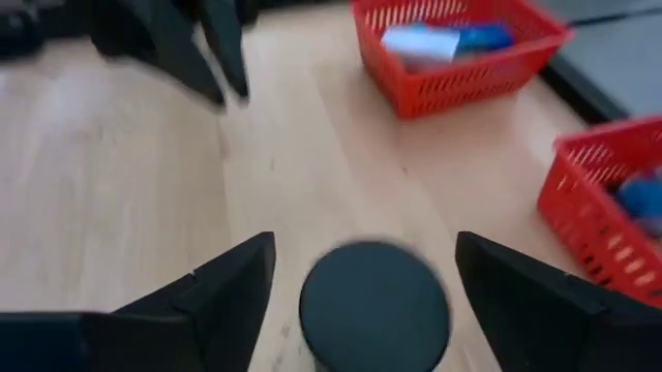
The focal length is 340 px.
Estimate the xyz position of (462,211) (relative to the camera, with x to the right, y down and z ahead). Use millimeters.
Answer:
(86, 15, 223)

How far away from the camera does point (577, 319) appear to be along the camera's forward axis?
60 mm

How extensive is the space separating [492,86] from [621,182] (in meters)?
0.113

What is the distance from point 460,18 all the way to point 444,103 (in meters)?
0.115

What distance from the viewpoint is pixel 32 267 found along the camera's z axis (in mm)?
199

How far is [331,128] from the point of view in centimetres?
26.5

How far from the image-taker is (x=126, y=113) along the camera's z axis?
0.897 ft

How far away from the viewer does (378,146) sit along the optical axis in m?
0.254

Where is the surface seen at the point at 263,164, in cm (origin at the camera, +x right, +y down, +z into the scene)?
(-5.1, -1.8, 24.4)

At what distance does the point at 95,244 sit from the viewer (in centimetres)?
20.8

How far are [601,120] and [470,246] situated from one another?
252 mm

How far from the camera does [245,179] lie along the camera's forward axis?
237mm

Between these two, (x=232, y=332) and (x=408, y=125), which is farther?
(x=408, y=125)

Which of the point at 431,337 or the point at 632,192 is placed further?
the point at 632,192

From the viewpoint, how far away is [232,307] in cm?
7.3

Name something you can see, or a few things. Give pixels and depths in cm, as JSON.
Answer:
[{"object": "black round lid", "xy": [375, 304], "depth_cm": 8.9}]

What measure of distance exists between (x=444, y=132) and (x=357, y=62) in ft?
0.362
